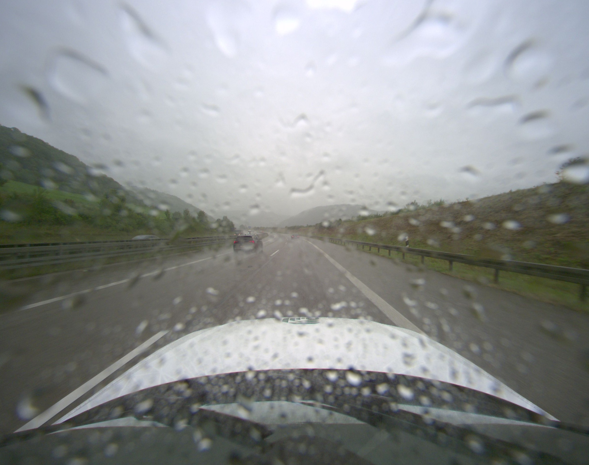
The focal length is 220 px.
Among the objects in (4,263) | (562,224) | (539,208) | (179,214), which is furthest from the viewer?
(179,214)

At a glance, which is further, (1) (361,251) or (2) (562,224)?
(1) (361,251)

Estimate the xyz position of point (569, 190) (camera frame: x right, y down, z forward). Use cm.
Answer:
(1568, -238, 1258)

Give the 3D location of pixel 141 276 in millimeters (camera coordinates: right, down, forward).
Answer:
(-5923, 1677, 8791)

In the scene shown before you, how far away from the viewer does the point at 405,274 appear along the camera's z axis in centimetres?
815

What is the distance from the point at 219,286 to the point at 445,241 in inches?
629

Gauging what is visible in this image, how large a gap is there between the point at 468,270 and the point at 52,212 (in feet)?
161

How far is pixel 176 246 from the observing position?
1835 cm

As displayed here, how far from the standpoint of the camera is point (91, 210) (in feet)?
153

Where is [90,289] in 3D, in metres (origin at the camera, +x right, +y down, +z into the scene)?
(-6.08, 1.67, 6.79)

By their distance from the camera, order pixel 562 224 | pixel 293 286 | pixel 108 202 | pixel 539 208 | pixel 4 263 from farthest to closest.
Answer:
pixel 108 202
pixel 539 208
pixel 562 224
pixel 4 263
pixel 293 286

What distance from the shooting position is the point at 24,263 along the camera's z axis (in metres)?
8.33

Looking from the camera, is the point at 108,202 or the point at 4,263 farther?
the point at 108,202

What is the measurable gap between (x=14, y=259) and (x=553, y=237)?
22.8 m

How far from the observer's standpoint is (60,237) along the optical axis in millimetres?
31174

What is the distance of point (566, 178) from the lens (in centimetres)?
1342

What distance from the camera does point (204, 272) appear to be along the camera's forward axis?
927cm

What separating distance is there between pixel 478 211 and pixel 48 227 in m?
50.7

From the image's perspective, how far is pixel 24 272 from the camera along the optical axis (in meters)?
8.44

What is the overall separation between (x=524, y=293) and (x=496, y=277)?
10.3 feet

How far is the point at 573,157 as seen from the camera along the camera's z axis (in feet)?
43.2

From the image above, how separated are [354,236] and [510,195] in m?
23.7

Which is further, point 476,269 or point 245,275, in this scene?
point 476,269
